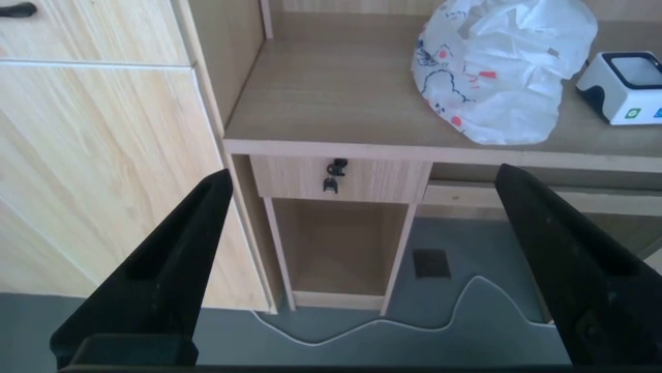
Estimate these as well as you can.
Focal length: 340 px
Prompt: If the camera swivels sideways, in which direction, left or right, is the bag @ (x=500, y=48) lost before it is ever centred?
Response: left

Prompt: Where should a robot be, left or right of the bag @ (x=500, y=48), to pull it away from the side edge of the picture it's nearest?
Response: left

